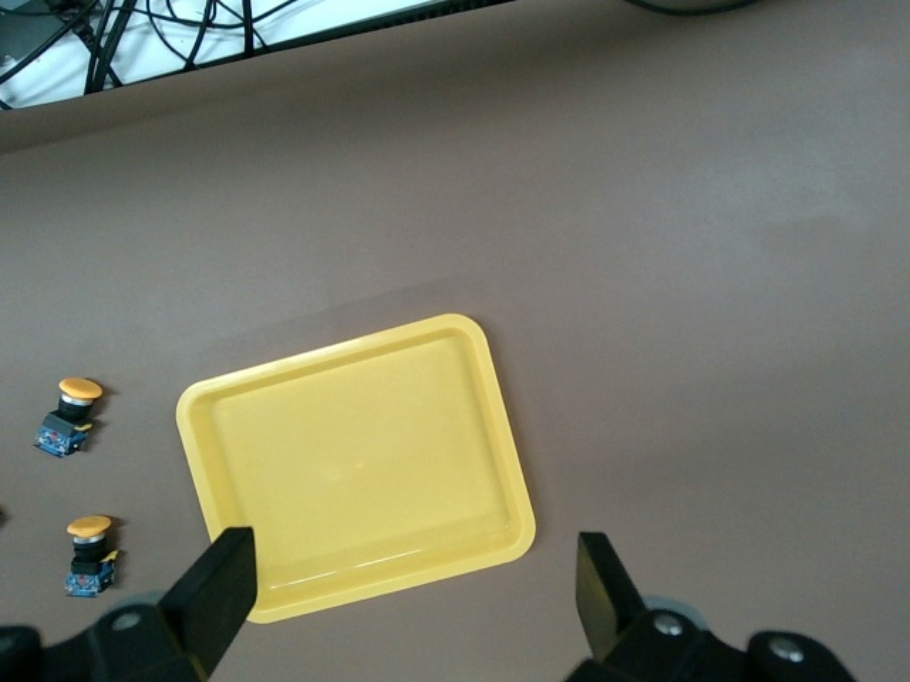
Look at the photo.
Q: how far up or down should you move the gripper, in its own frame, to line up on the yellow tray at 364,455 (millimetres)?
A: down 111mm
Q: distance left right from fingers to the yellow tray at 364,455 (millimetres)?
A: left 87mm
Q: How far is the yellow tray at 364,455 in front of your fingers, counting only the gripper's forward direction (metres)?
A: roughly 0.423m
